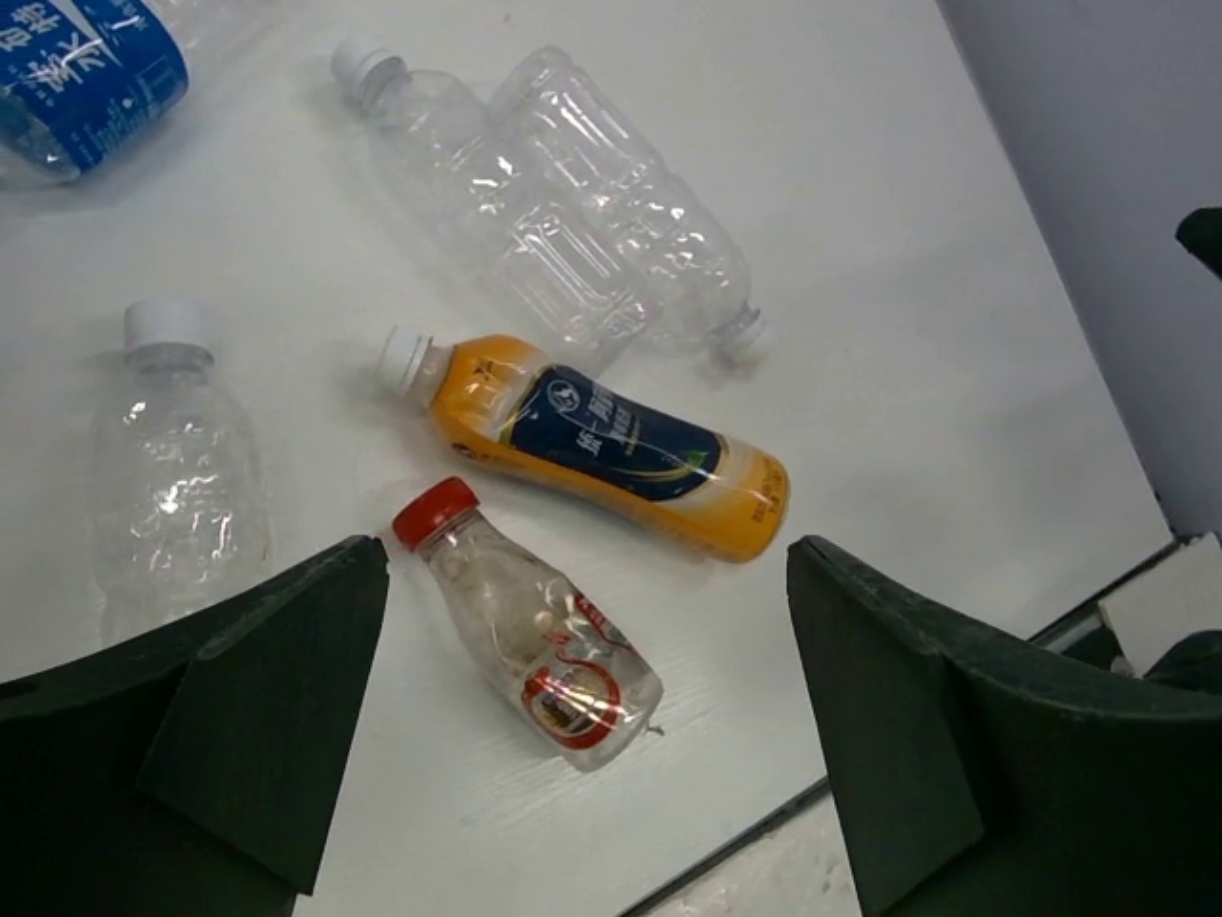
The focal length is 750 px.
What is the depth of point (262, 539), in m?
0.335
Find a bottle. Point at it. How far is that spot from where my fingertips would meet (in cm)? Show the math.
Where the fingertips would meet: at (587, 550), depth ≈ 14.9 cm
Bottle: at (545, 648), depth ≈ 33.4 cm
Ahead = object depth − fingertip depth = 33.4 − 14.9 = 18.5 cm
Right of the fingertips ≈ -2.6 cm
Down from the fingertips ≈ 6.4 cm
Total distance = √(ahead² + right² + down²) = √(18.5² + (-2.6)² + 6.4²) = 19.7 cm
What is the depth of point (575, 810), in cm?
37.0
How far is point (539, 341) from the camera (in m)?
0.420
